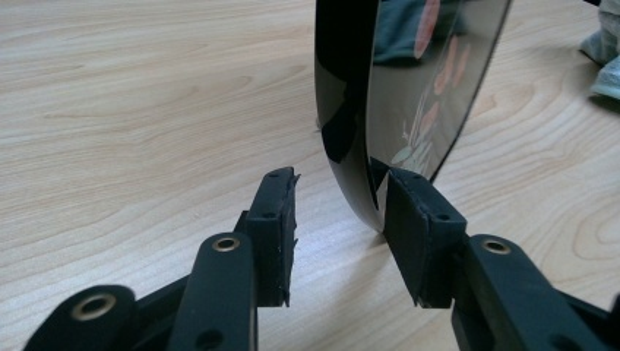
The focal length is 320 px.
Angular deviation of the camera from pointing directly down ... 40°
